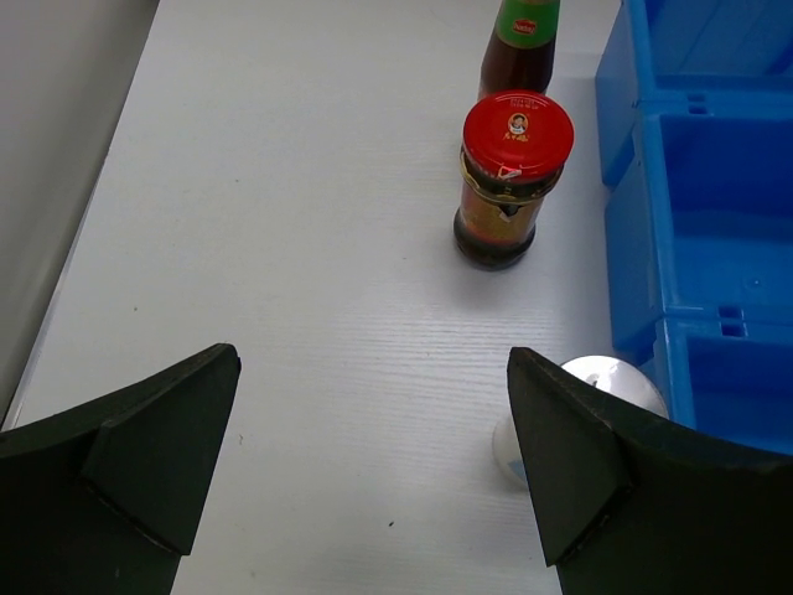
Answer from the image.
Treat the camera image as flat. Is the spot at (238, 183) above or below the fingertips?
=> above
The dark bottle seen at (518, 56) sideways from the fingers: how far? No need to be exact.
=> right 9 centimetres
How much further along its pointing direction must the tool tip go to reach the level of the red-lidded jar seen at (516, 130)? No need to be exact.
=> 18 centimetres
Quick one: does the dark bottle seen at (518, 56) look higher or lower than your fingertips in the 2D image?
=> higher
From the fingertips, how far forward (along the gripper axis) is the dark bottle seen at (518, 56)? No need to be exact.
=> 26 centimetres
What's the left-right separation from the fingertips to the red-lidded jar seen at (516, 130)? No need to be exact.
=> right 8 centimetres
